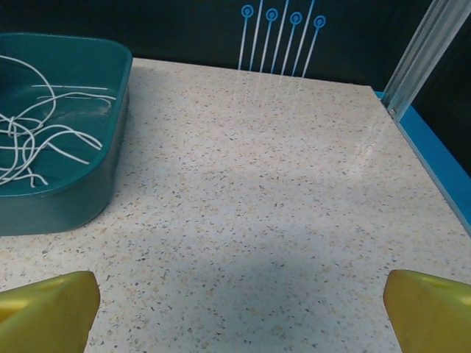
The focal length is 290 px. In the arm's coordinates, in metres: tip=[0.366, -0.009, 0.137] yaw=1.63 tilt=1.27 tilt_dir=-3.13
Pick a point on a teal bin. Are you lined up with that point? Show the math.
Teal bin: at (89, 65)
Where the gripper would land, going straight down: below the image
Offset right in the image ≈ -0.173 m
Offset up in the image ≈ 0.305 m
Image right, in the arm's axes = (cos(yaw), sin(yaw)) = (cos(1.63), sin(1.63)) = (-0.059, 0.998)
Image up, in the arm's axes = (-sin(yaw), cos(yaw)) = (-0.998, -0.059)
Move = offset right × image right + offset up × image up = -0.173 × (-0.059, 0.998) + 0.305 × (-0.998, -0.059) = (-0.294, -0.191) m
New position = tip + move = (0.366, -0.009) + (-0.294, -0.191) = (0.072, -0.200) m
Length of the move = √((-0.294)² + (-0.191)²) = 0.351 m
Lined up (within 0.02 m)? 0.351 ≥ 0.02, so no
